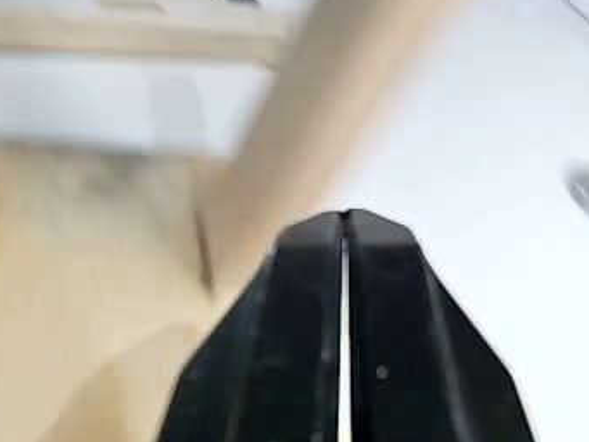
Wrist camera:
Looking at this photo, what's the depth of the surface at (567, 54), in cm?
It's about 44.4 cm away.
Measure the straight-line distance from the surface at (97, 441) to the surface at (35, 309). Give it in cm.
~4.5 cm
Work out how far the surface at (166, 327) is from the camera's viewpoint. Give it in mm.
Somewhere near 166 mm.
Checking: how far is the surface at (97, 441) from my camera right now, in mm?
Roughly 139 mm.
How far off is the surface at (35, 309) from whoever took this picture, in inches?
Its depth is about 6.3 in.
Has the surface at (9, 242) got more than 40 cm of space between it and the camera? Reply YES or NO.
NO
